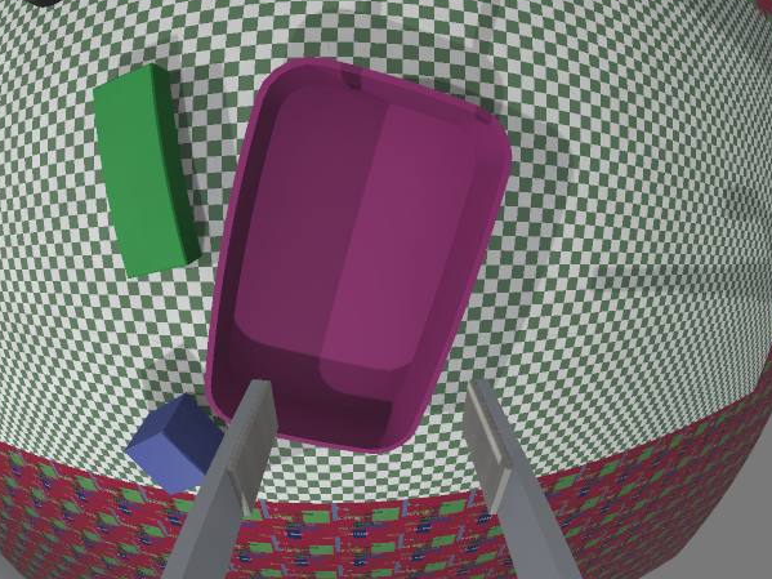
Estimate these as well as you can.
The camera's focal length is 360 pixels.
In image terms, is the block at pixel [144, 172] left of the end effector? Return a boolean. True
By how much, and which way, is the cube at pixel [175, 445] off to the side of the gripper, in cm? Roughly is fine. It's 13 cm to the left.
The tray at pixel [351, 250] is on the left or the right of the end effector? Left, that's it.
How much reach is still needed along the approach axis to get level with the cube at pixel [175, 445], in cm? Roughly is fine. Approximately 7 cm.
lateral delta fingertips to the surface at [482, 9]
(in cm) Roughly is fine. 7 cm to the right to line up with the surface at [482, 9].
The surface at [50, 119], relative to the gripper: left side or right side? Left, judging by the image.
